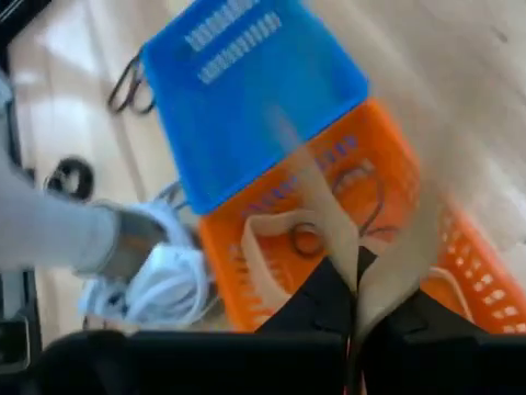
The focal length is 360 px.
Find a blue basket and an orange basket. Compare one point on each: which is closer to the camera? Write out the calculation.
Blue basket: pixel (247, 58), depth ≈ 28.6 cm
Orange basket: pixel (362, 143), depth ≈ 19.0 cm
Depths: 19.0 < 28.6
Closer to the camera: orange basket
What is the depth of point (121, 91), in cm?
35.2
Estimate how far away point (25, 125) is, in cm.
40.7
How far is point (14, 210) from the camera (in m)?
0.133
